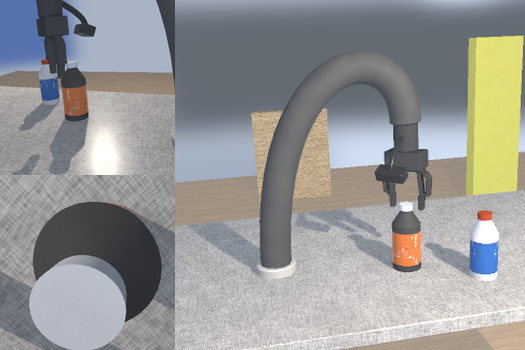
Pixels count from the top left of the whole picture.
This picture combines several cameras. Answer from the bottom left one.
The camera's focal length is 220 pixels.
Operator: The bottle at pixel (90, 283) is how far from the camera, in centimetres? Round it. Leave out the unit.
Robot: 7
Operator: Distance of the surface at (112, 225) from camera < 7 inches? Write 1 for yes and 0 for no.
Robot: 1
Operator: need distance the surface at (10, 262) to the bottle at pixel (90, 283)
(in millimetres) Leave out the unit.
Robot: 185
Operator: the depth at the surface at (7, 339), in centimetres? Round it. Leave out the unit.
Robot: 26
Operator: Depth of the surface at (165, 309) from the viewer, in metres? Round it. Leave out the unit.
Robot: 0.22
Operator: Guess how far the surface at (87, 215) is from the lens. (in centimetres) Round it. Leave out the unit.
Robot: 10
